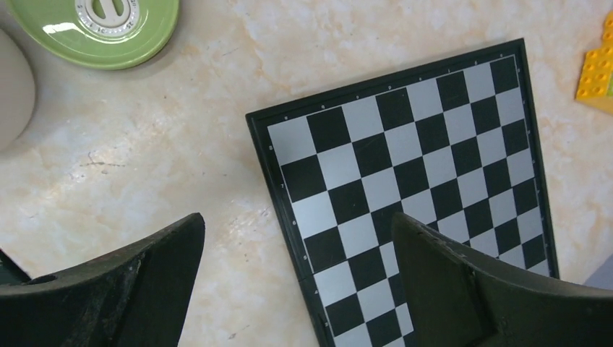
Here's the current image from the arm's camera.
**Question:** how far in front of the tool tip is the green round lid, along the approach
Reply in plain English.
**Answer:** The forward offset of the green round lid from the gripper's fingertips along the approach axis is 155 mm.

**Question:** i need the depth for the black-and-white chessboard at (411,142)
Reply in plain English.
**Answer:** The camera is separated from the black-and-white chessboard by 312 mm.

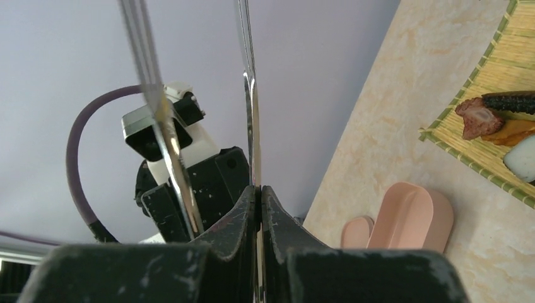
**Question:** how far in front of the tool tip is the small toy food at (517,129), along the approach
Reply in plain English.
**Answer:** The forward offset of the small toy food at (517,129) from the gripper's fingertips along the approach axis is 133 mm.

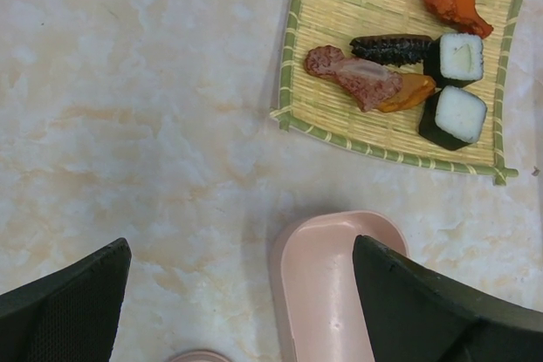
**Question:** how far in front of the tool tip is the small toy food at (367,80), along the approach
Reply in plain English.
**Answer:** The forward offset of the small toy food at (367,80) from the gripper's fingertips along the approach axis is 185 mm.

